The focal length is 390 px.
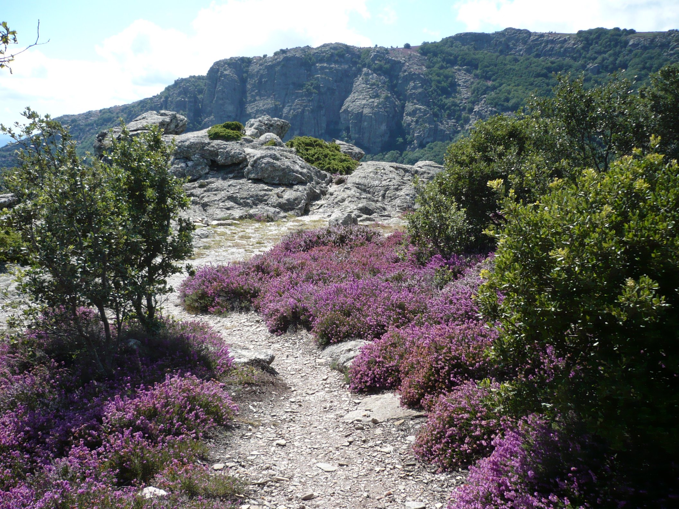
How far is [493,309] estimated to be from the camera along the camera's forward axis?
404cm

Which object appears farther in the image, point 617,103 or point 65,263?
point 617,103

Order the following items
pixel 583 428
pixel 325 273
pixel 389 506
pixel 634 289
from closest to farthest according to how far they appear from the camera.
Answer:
pixel 634 289 → pixel 583 428 → pixel 389 506 → pixel 325 273

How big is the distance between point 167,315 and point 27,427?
4856 millimetres

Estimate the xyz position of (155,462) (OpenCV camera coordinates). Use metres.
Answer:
(-2.13, 2.41, 4.47)

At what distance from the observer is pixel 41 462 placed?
4.38 m

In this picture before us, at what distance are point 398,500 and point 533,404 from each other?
1.83 m

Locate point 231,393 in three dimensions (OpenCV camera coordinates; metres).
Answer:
(-1.85, 2.39, 6.62)

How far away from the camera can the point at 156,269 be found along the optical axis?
311 inches

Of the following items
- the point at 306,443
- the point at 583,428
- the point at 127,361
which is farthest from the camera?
the point at 127,361

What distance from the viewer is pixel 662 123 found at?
13750 millimetres

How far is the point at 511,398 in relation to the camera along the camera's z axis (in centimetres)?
374

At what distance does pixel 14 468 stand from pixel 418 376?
507cm

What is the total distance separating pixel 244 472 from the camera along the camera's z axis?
15.8 feet

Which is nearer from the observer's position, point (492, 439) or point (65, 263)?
point (492, 439)

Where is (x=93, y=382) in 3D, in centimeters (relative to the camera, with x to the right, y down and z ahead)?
(-368, 192, 579)

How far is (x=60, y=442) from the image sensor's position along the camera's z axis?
474cm

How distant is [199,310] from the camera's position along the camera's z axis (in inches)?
455

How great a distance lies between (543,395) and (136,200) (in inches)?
301

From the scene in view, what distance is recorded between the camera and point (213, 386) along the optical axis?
6.29 m

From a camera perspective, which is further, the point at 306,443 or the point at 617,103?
the point at 617,103

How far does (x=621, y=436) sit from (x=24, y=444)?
6.10 m

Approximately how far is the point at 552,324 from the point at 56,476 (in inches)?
195
